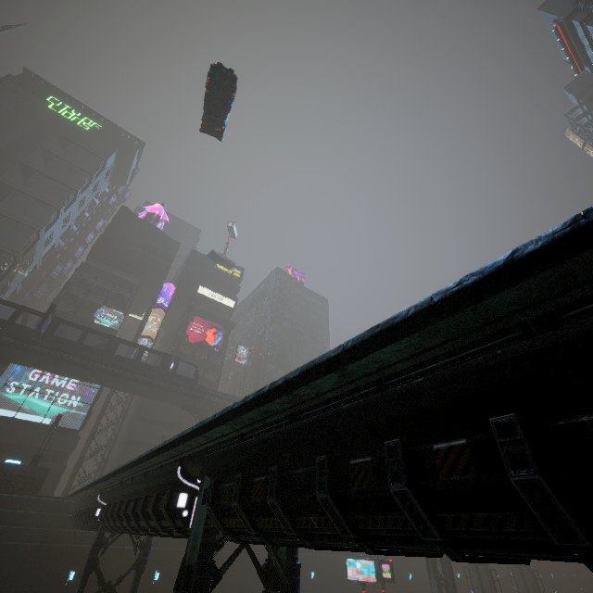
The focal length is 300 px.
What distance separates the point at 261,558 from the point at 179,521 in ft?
103

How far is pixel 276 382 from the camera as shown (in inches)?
185

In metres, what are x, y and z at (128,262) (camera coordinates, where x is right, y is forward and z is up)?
(-28.61, 50.44, 5.75)

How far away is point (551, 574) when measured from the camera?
62844 mm

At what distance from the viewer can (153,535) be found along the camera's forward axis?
1135 cm

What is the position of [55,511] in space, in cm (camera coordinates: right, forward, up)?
(-1978, 2430, -1765)

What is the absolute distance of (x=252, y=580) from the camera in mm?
30203

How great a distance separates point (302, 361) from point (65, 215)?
2131 inches

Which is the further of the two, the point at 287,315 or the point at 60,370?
the point at 287,315

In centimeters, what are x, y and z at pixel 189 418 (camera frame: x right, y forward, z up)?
(-1594, 4416, -1815)

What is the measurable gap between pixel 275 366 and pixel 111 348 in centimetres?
3069

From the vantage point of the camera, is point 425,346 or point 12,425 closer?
point 425,346

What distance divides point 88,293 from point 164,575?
3524cm

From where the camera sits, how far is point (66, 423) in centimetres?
3519

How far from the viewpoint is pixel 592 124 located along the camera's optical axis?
61.6 meters

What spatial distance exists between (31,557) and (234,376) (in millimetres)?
43779

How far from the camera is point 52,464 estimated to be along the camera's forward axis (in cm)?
3303

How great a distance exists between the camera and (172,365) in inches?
1540

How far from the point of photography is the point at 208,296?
56938 millimetres

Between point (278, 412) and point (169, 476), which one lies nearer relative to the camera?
point (278, 412)

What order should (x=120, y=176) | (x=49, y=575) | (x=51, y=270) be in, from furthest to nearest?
(x=120, y=176) → (x=51, y=270) → (x=49, y=575)

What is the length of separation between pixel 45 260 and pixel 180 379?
57244mm

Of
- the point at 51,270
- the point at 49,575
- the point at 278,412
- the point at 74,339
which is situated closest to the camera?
the point at 278,412
